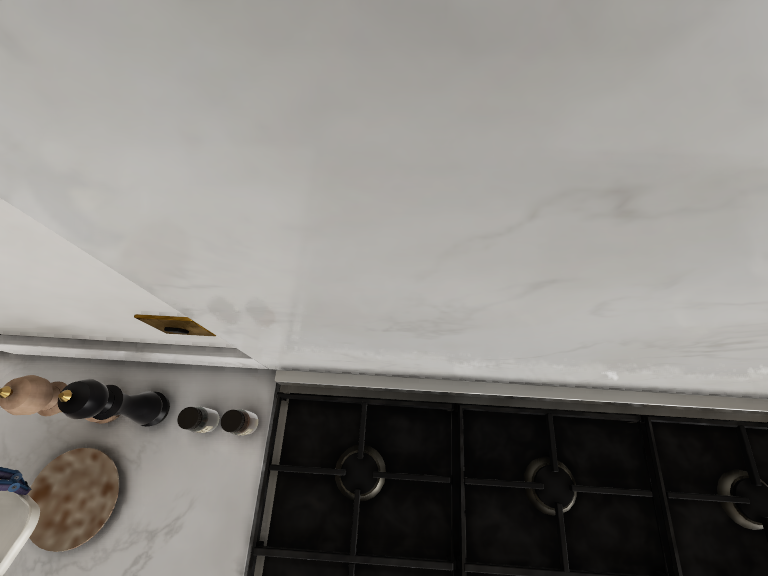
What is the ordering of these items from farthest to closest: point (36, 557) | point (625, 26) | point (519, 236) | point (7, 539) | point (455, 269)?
point (36, 557)
point (7, 539)
point (455, 269)
point (519, 236)
point (625, 26)

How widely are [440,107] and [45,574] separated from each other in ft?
3.25

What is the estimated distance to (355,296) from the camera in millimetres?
368

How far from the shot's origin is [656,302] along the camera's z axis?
336 millimetres

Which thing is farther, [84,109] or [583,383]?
[583,383]

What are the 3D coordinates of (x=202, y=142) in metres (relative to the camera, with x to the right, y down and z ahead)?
(-0.090, -0.072, 0.186)

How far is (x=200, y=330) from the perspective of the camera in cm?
58.4

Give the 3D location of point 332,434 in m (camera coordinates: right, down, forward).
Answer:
(-0.104, 0.295, 0.750)

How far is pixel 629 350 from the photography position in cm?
48.8

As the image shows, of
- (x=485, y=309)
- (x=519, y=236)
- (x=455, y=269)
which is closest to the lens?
(x=519, y=236)

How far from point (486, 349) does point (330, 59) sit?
1.495 ft

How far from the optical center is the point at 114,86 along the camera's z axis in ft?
0.52

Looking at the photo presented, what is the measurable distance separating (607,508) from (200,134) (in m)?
0.87

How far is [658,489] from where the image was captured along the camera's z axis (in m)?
0.68

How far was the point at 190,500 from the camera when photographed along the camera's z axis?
0.70 metres

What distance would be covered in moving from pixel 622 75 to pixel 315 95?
119mm

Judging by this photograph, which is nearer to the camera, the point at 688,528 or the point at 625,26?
the point at 625,26

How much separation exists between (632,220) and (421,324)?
0.25m

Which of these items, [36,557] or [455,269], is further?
[36,557]

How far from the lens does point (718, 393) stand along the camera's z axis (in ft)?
2.41

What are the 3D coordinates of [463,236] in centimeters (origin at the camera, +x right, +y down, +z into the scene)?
(5.4, -3.5, 25.2)

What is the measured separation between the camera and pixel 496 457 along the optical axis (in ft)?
2.40

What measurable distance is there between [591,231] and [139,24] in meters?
0.25
